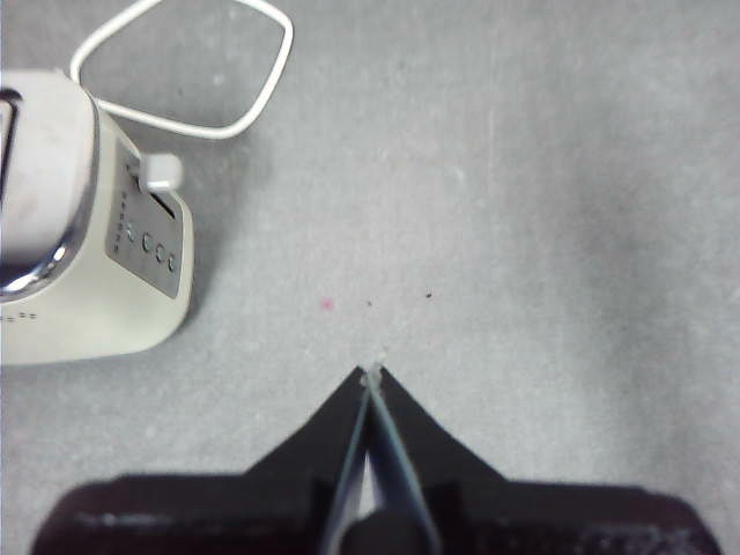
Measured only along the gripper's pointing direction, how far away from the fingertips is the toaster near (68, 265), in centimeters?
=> about 15.6 centimeters
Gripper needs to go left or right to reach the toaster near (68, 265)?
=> left
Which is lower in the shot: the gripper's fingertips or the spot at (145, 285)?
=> the gripper's fingertips
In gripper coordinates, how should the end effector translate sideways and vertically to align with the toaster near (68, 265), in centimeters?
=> 17.0 centimeters to the left, 2.6 centimeters down
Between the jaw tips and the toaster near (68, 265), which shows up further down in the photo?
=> the jaw tips
